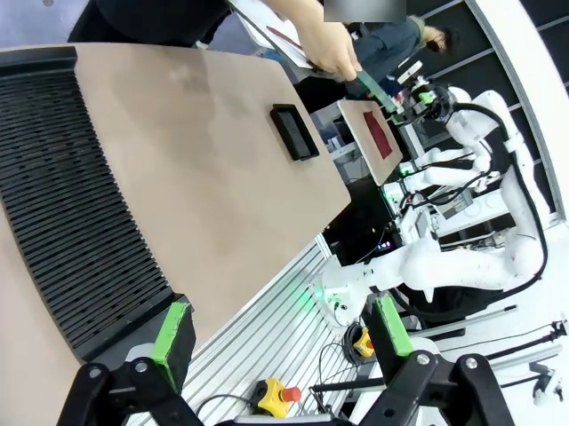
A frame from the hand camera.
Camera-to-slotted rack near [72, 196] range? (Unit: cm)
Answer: 37.3
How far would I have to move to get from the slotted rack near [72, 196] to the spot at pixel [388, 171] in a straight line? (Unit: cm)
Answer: 220.1
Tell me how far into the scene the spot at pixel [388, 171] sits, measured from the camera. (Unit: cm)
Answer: 227.5
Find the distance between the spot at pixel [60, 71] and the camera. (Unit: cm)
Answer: 39.2
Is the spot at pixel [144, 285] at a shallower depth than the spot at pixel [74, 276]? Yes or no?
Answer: no
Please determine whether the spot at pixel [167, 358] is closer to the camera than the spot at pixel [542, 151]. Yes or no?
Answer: yes
